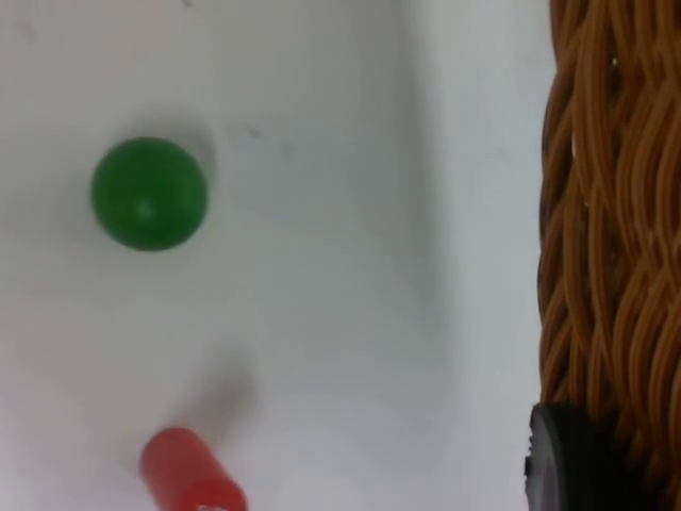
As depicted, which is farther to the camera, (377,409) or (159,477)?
(377,409)

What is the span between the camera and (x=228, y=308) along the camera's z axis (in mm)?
301

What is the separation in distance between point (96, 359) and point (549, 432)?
0.724ft

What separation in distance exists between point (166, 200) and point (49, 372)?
88mm

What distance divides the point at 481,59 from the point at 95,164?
20.8 cm

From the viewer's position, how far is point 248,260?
0.30 metres

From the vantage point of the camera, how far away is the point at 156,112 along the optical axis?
0.28m

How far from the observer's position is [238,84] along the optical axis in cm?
29.7

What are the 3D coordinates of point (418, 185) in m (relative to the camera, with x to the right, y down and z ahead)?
(0.039, -0.043, 0.343)

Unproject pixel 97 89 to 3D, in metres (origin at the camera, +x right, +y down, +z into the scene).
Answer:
(-0.102, -0.073, 0.271)

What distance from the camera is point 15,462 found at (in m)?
0.27

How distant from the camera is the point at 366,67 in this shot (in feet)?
1.07

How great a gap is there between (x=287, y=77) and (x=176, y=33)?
2.09 inches

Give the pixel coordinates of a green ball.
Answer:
[147, 195]

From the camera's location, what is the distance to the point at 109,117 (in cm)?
27.3

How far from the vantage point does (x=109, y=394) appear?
11.00 inches

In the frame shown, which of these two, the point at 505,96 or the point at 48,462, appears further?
the point at 505,96
